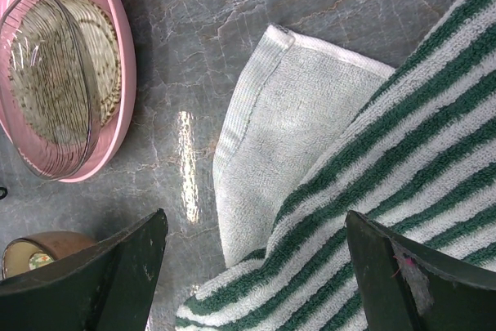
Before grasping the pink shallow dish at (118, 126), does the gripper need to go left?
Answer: Yep
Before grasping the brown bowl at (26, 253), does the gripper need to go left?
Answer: Yep
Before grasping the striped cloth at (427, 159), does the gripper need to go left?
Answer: Nope
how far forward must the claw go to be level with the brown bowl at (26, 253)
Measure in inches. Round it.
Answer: 2
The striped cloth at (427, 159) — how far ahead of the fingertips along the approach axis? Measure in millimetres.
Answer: 23
